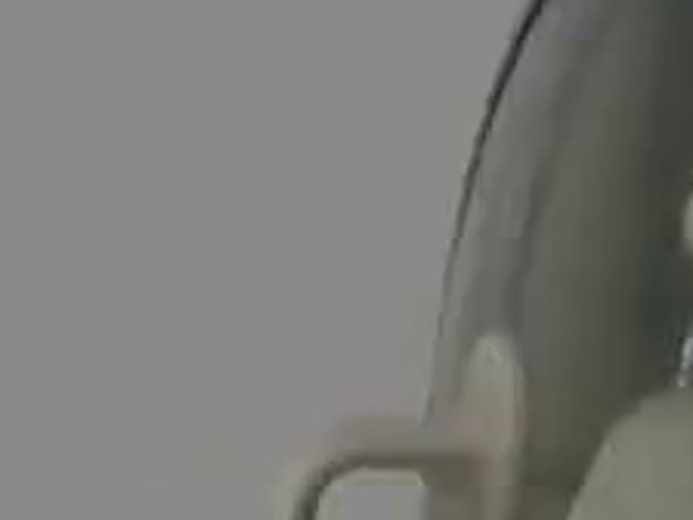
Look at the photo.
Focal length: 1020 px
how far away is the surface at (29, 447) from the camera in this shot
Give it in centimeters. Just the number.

48.4

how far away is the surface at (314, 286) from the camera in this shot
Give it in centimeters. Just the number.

49.8

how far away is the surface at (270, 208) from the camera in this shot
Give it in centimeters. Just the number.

49.1

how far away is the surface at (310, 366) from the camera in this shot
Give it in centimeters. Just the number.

50.2

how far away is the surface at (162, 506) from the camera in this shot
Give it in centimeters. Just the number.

49.7

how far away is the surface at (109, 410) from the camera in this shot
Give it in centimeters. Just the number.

48.9

